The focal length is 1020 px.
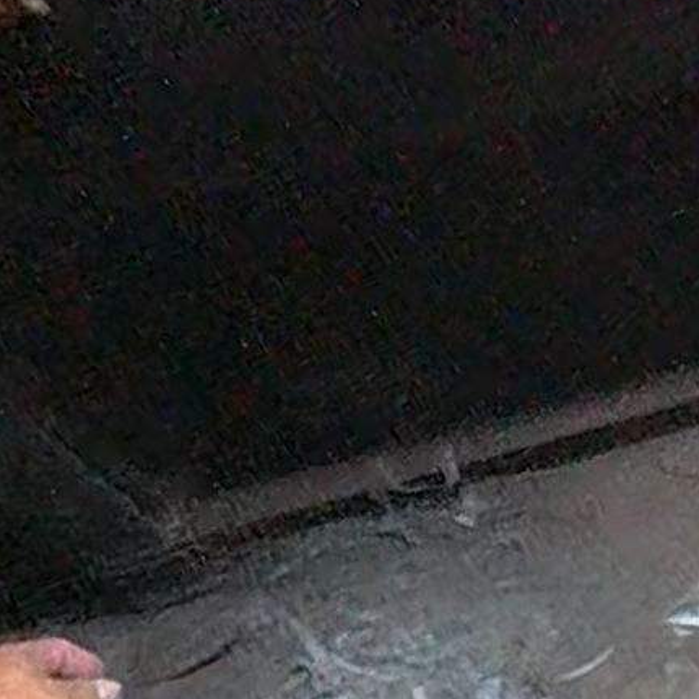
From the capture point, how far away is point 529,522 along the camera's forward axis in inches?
51.15

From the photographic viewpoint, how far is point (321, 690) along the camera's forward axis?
4.296ft

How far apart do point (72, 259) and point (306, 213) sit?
156mm

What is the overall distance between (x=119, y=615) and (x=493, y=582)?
17.33 inches

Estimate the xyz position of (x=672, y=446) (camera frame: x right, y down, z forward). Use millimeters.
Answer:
(422, 127, 1306)

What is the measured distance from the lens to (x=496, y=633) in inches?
50.38

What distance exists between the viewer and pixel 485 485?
1295 millimetres

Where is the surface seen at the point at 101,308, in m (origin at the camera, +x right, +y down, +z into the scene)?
(-0.154, -0.028, 0.669)

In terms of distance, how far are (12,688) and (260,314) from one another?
0.30 meters

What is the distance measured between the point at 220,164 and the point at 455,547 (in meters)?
0.81

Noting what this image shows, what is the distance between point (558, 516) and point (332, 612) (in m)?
0.31

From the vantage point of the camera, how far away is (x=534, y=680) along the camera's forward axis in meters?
1.27

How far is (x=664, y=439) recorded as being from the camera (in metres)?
1.30

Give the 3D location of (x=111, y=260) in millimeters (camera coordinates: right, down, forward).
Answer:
(-140, -54, 629)

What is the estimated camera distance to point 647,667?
126.4 centimetres

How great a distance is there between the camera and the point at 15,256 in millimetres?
566

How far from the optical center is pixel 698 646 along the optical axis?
49.80 inches
